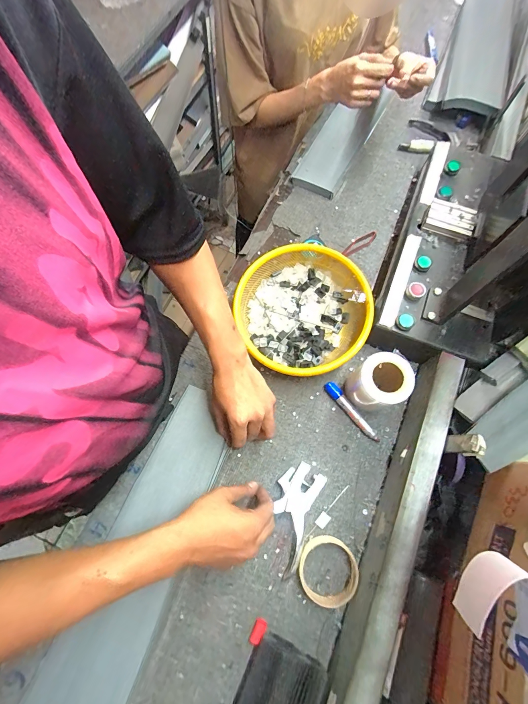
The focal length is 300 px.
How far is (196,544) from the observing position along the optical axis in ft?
1.15

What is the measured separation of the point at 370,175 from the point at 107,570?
0.84m

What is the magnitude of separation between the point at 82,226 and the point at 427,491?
1.674 feet

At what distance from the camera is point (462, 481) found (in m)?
0.45

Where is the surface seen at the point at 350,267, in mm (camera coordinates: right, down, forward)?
(148, -145, 519)

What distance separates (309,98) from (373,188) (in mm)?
225

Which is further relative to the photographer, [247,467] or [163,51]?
[163,51]

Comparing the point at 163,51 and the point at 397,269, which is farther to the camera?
the point at 163,51

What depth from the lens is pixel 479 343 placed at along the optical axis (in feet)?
1.60

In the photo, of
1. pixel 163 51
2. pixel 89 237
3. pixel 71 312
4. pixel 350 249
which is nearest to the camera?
pixel 71 312

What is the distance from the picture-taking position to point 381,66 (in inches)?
19.39

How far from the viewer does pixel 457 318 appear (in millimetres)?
499

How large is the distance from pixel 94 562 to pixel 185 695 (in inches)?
10.99

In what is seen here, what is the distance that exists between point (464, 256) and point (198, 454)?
0.56m

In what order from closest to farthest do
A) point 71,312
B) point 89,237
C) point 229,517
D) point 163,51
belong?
point 71,312
point 89,237
point 229,517
point 163,51

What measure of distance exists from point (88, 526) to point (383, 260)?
714 millimetres

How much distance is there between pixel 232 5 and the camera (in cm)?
55.2

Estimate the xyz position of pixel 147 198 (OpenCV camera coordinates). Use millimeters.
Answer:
(-128, -169, 336)

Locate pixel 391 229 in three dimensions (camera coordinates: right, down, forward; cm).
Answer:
(27.0, -25.9, 64.4)

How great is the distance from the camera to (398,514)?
1.400 ft

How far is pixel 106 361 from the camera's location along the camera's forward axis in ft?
0.95

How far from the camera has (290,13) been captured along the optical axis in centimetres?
56.2

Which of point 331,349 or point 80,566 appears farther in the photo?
point 331,349
